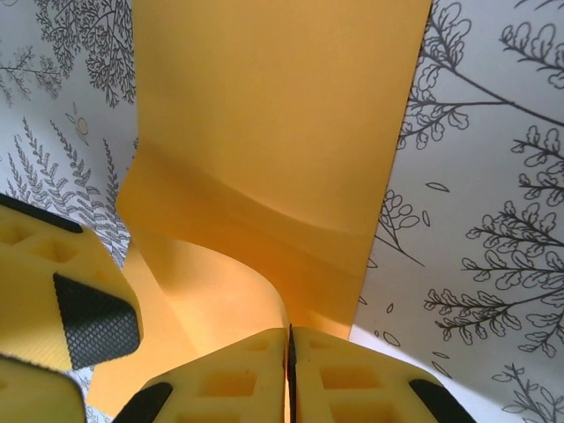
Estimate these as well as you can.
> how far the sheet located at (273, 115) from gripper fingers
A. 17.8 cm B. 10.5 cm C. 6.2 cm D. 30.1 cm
C
